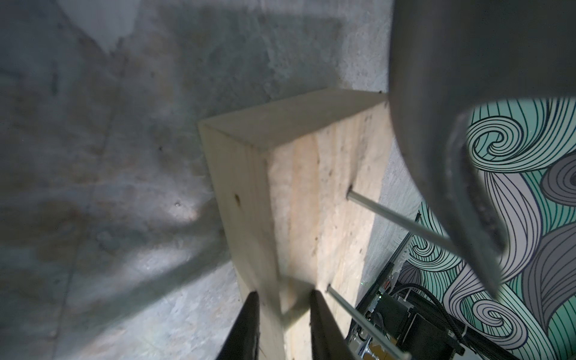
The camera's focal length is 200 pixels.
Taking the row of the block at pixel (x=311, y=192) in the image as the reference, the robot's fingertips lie below it.
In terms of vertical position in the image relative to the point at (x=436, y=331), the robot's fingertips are further up.
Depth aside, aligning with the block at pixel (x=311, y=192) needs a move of 0.9 cm to the right and 5.6 cm up.
